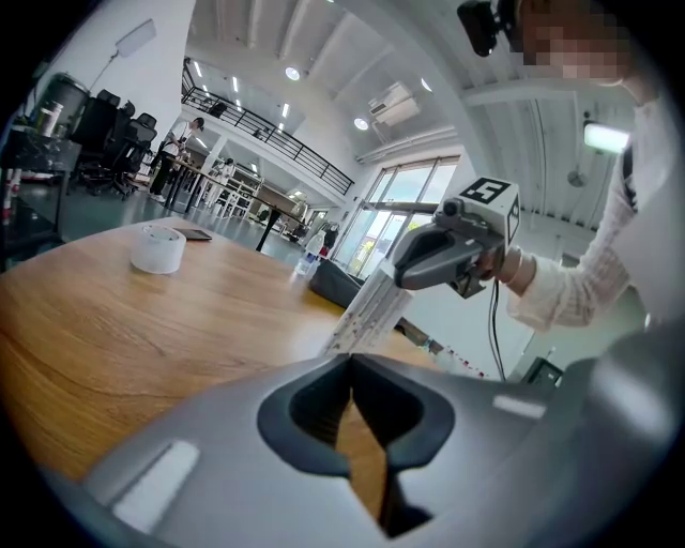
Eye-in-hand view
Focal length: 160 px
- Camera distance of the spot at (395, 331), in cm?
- Roughly 66.3 cm.
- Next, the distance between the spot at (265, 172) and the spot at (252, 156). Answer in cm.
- Around 80.1 cm, point to point.
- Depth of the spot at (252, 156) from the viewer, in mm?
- Its depth is about 4235 mm.
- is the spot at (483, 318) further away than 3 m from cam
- No.
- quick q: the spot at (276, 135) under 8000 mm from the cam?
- Yes.
